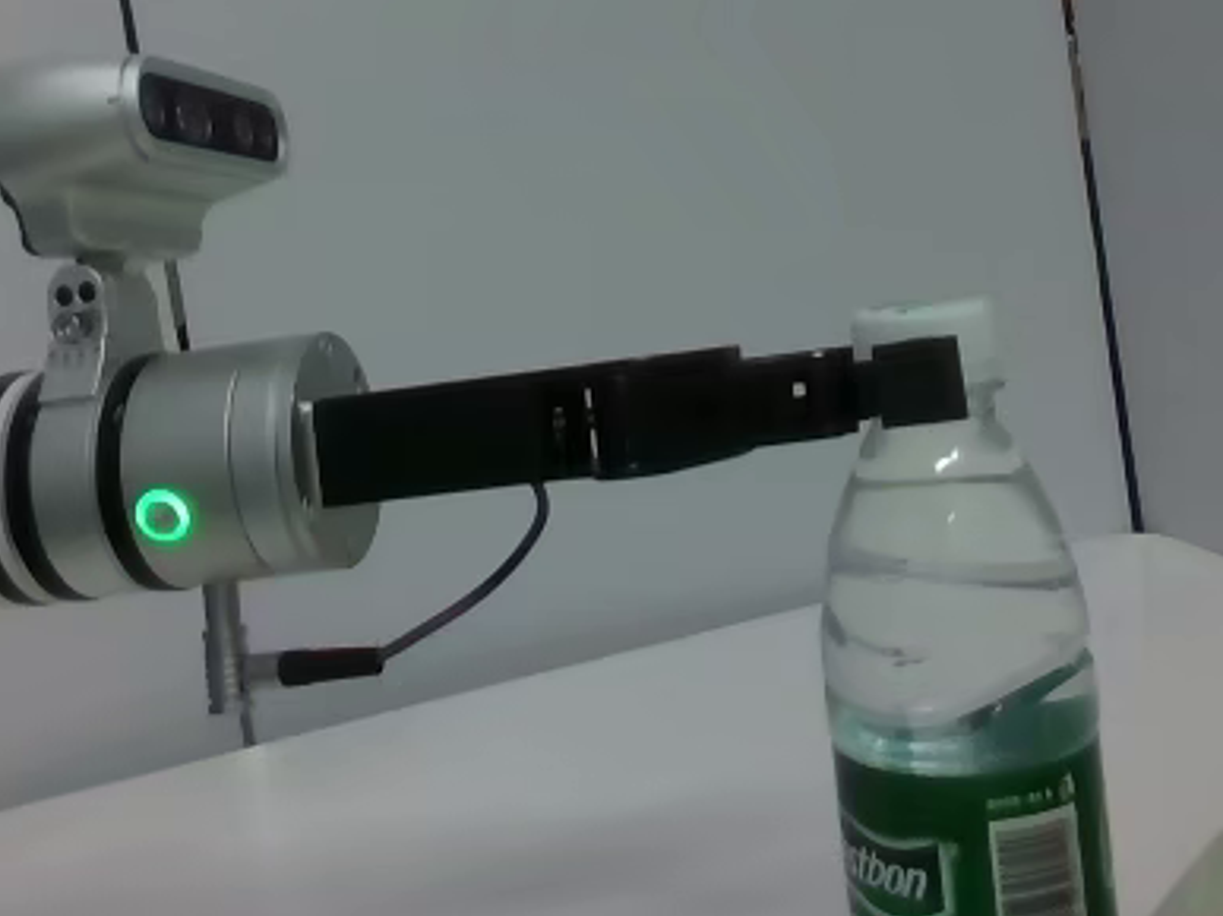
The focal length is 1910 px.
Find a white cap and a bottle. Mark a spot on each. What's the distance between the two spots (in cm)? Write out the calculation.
White cap: at (940, 320), depth ~ 42.1 cm
Bottle: at (962, 702), depth ~ 41.4 cm
Offset across the image ~ 8.2 cm
Depth offset = 42.1 - 41.4 = 0.7 cm
Straight-line distance = sqrt(offset across the image**2 + depth offset**2) = sqrt(8.2**2 + 0.7**2) = 8.2 cm
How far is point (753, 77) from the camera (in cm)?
83.8
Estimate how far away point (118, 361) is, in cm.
47.0
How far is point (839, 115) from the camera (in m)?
0.85
